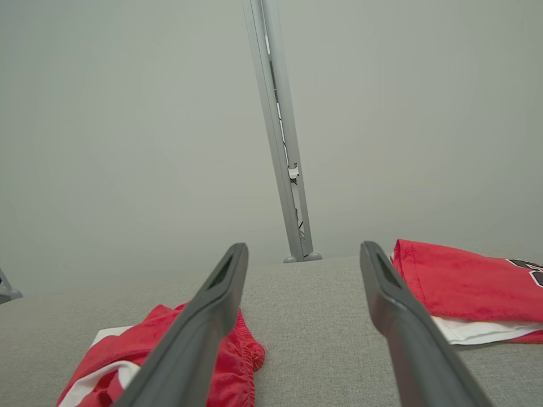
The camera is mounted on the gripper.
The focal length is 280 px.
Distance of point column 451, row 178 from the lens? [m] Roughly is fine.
0.68

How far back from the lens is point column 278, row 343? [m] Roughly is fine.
0.29

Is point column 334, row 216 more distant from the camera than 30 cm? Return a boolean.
True

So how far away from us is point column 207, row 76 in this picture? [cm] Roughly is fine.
71

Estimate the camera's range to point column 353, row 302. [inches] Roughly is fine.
13

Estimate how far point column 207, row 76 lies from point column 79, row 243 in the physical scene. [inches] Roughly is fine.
25

